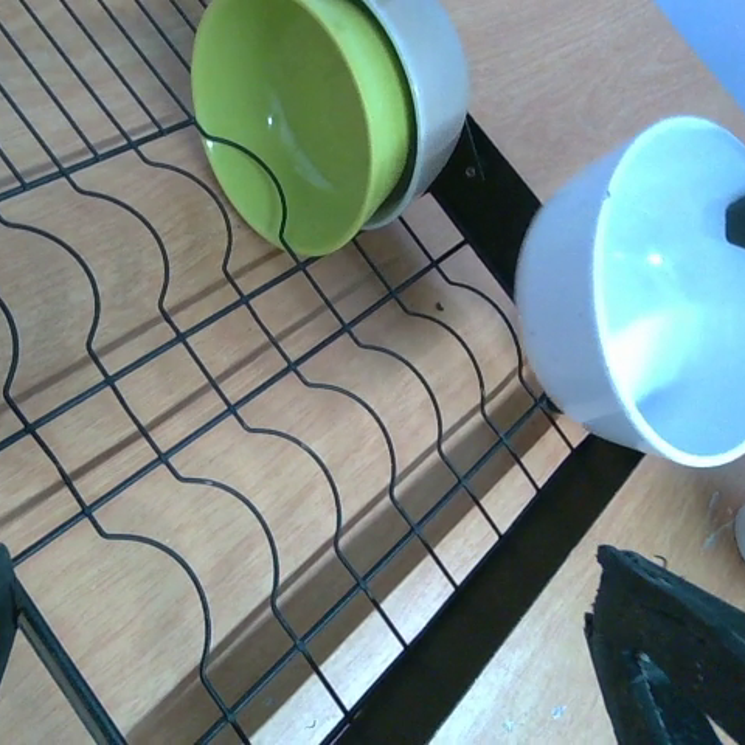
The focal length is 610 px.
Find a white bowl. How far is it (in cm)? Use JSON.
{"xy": [657, 325], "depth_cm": 24.2}
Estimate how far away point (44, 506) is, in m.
0.238
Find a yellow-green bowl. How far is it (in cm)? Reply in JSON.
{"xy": [297, 78], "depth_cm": 28.5}
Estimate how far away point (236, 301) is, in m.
0.290
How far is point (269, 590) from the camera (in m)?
0.259
